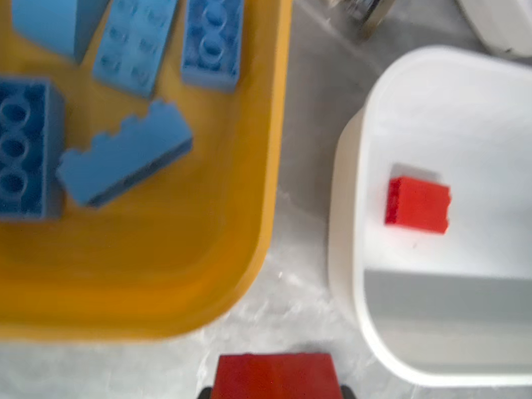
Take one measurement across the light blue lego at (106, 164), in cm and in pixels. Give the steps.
Real size ~ 6.3 cm
Opposite edges: (66, 189), (183, 119)
Apparent size = sqrt((183 - 66)**2 + (189 - 119)**2) = 136 px
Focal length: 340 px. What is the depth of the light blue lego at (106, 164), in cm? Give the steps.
Depth = focal length * real size / apparent size = 340 * 6.3 / 136 = 15.8 cm
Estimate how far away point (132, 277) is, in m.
0.191
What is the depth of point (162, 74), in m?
0.198
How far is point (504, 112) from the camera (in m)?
0.239
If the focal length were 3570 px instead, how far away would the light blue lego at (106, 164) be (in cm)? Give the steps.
Depth = focal length * real size / apparent size = 3570 * 6.3 / 136 = 165.4 cm
